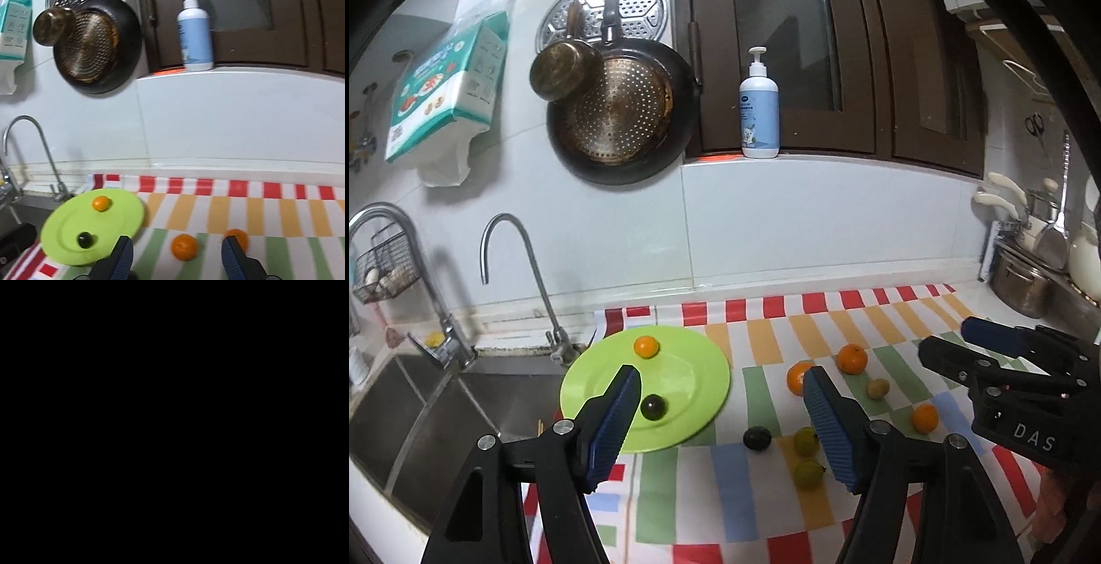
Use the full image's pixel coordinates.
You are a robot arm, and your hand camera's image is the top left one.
[request] For this image, determine the depth of the dark round fruit at (84, 240).
[reply] 303 mm
[request] How far off is the green plate at (123, 219) from the dark round fruit at (84, 240)?
[reply] 90 mm
[request] what's the real distance the spot at pixel (288, 197) to the spot at pixel (286, 154)
[reply] 90 mm
[request] Order the spot at pixel (150, 273) and the spot at pixel (317, 51) by distance to the camera: which is closest?
[reply] The spot at pixel (150, 273)
[request] Is the spot at pixel (139, 267) nearer to the point the photo was taken from than the spot at pixel (288, 197)? Reply YES or NO.
[reply] YES
